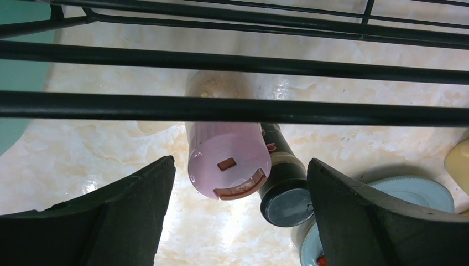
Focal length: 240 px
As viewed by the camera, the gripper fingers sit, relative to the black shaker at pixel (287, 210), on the left.
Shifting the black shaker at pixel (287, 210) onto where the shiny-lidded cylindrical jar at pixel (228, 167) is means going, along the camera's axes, 4cm left, 3cm up and 3cm back.
